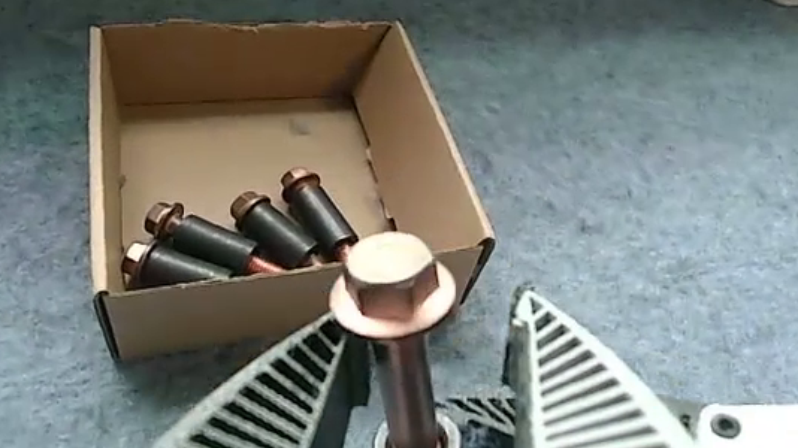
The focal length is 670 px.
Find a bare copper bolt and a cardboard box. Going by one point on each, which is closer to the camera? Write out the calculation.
Bare copper bolt: at (393, 293), depth ≈ 10.8 cm
Cardboard box: at (206, 109), depth ≈ 36.3 cm
Comparison: 10.8 < 36.3
Closer: bare copper bolt
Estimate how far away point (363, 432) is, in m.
0.269
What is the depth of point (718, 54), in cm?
50.3
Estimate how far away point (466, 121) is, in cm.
40.0
